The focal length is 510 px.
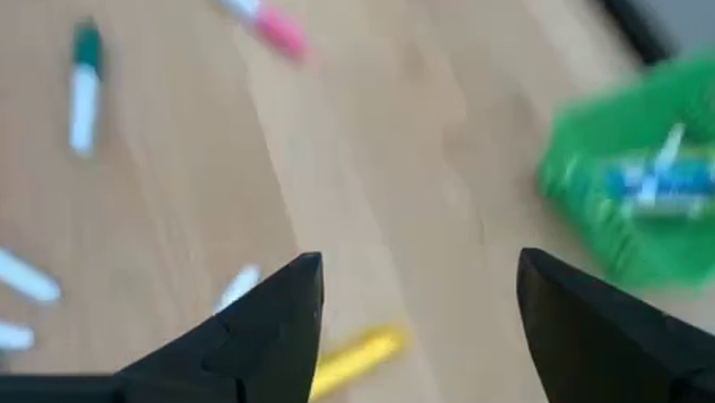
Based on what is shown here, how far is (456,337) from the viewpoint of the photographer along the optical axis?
272mm

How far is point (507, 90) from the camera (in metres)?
0.356

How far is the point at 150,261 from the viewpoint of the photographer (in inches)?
10.27

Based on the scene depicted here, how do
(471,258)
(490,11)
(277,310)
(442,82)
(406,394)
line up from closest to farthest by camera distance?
(277,310) < (406,394) < (471,258) < (442,82) < (490,11)

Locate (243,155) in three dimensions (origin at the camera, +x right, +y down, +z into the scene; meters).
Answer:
(-0.066, -0.027, 0.295)

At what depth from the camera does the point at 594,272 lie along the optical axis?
11.96 inches

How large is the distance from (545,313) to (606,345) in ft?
0.062

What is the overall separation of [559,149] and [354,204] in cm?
12.2

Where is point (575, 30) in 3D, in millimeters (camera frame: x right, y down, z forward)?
(175, -137, 397)

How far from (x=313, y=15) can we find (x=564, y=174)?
0.654 feet

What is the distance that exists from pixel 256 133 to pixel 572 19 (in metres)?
0.276

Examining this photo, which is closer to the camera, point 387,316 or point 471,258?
point 387,316

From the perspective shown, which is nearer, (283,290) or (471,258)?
(283,290)

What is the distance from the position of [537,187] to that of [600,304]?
0.853 feet

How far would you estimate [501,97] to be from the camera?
351 millimetres

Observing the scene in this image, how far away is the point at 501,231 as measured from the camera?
30.5 centimetres

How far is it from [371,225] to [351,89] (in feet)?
0.315

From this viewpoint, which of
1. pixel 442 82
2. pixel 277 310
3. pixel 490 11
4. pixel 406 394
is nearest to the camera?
pixel 277 310

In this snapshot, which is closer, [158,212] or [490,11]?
[158,212]

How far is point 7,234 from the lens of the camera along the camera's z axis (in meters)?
0.253

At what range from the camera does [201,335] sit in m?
0.068

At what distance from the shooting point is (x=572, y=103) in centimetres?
36.2

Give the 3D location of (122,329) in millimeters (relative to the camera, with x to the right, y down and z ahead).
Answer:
(-111, 60, 245)
